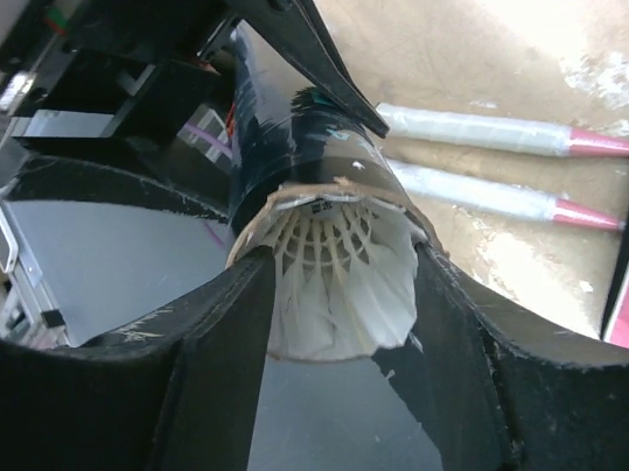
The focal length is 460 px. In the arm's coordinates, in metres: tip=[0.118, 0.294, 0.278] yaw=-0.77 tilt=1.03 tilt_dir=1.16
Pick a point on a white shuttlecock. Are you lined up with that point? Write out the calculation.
White shuttlecock: pixel (346, 261)
Where the gripper would land if lowered straight down: (361, 252)
Gap right in the image ≈ -0.006 m
Gap up in the image ≈ -0.003 m
Image right, in the arm's axes = (cos(yaw), sin(yaw)) = (cos(-0.77), sin(-0.77)) = (0.718, -0.696)
Image up, in the arm's axes = (-sin(yaw), cos(yaw)) = (0.696, 0.718)
Move = gap right × image right + gap up × image up = -0.006 × (0.718, -0.696) + (-0.003) × (0.696, 0.718) = (-0.006, 0.002) m
Goal = tip + move = (0.118, 0.294) + (-0.006, 0.002) = (0.112, 0.296) m
Length of the move = √((-0.006)² + 0.002²) = 0.006 m
Lined up (within 0.02 m)? 0.006 < 0.02, so yes
